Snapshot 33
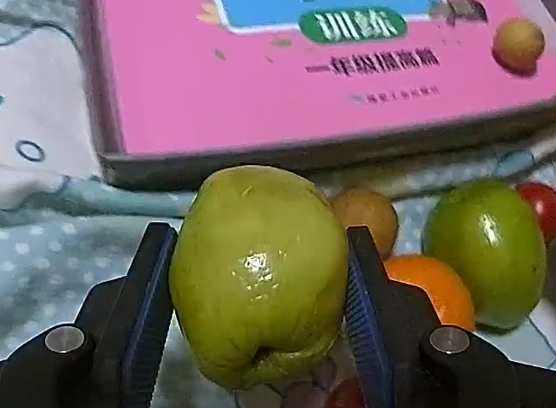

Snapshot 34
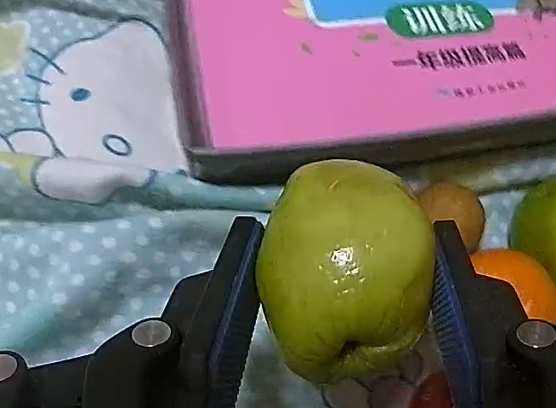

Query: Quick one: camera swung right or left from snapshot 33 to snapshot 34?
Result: Left
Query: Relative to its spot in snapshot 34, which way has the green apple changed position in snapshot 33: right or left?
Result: Left
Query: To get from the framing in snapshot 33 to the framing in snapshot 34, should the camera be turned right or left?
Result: Left
